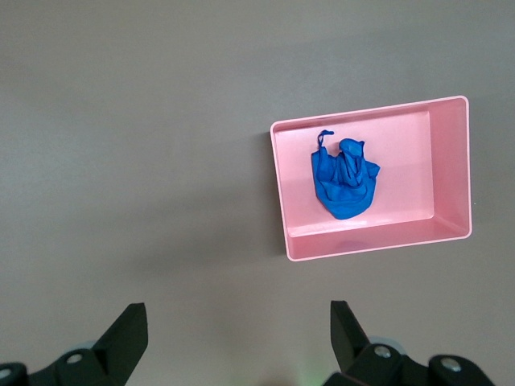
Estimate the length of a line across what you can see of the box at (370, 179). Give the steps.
Real size ≈ 32.9 cm
Edges: (279, 192), (468, 166)
Size in pixels = √((468 - 279)² + (192 - 166)²) = 191 px
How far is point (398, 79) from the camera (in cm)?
57.9
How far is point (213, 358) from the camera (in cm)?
68.4
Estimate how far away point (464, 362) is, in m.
0.10
